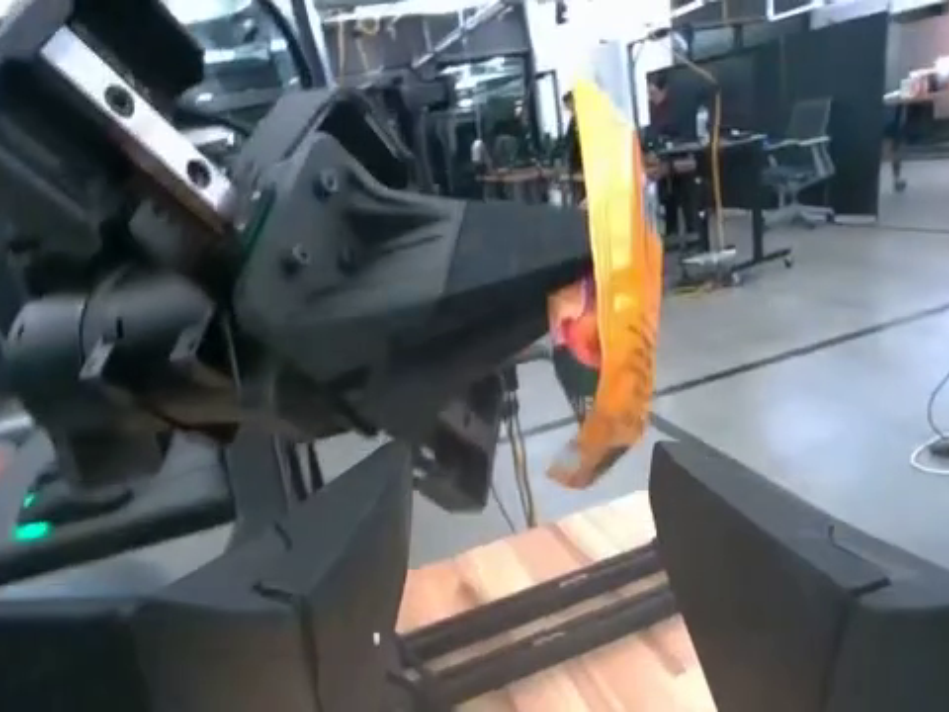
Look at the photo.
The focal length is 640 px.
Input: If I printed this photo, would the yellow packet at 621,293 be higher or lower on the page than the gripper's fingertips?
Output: The yellow packet at 621,293 is higher in the photo.
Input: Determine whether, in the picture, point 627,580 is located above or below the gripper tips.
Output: In the picture, point 627,580 is below the gripper tips.
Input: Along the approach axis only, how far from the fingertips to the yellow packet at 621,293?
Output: About 2.6 centimetres, forward only.
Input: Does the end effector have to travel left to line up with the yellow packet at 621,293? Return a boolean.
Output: False
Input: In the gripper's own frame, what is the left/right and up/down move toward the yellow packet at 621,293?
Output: You'd move 1.8 centimetres right and 2.4 centimetres up.
